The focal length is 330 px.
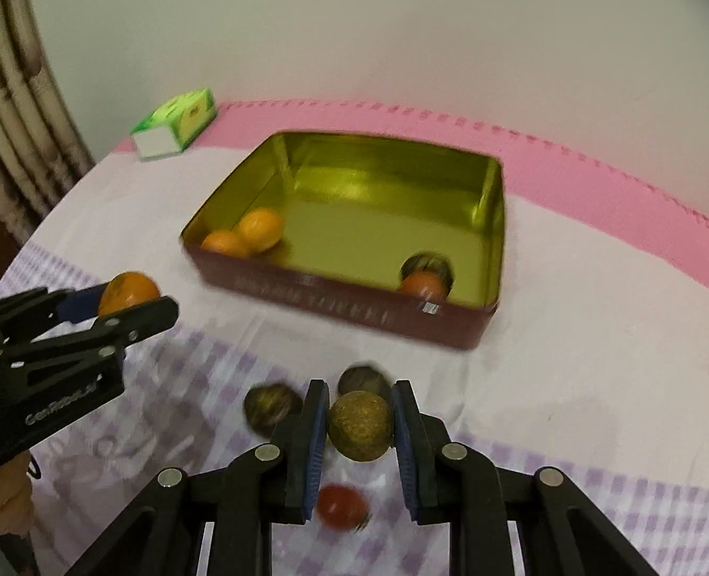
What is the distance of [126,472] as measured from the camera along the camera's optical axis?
16.7 cm

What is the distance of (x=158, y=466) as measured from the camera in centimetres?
17.1

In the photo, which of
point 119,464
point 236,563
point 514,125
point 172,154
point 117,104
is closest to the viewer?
point 236,563

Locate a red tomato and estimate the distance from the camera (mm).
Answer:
(342, 506), 139 mm

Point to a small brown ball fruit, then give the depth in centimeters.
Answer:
(361, 425), 9.6 centimeters

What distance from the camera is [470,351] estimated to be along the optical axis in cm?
20.9

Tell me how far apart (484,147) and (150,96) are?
28.59 inches

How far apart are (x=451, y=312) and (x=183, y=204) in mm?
322

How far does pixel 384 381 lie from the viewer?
18.5 centimetres

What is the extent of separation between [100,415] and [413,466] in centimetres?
26.4

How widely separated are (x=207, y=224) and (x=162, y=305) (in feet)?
0.425

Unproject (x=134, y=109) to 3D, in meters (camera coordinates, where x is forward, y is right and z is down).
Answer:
(0.601, -0.562, -0.469)

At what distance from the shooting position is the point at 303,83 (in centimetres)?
45.3

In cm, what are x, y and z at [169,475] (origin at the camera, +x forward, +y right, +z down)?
(5.9, -4.5, 4.4)

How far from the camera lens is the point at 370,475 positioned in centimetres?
16.8

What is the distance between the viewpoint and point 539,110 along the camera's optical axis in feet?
1.123

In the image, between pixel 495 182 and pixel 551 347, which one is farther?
pixel 495 182

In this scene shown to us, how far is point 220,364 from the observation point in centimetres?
21.6
